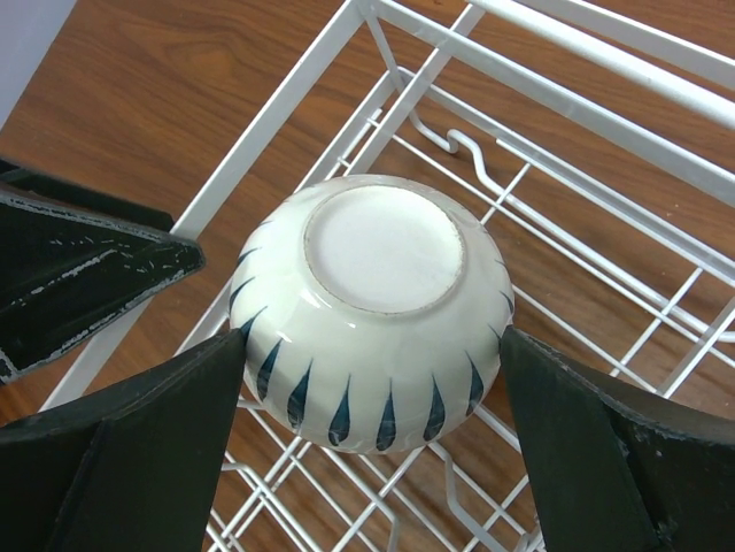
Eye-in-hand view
Question: If the robot kept only the right half of the image, would the part of the dish rack located at (555, 97) still be visible? Return JSON.
Answer: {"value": "yes"}

Question: If you covered the half of the photo that doesn't show the part of the dish rack located at (555, 97), which half would stay visible, right or left? Return JSON.
Answer: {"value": "right"}

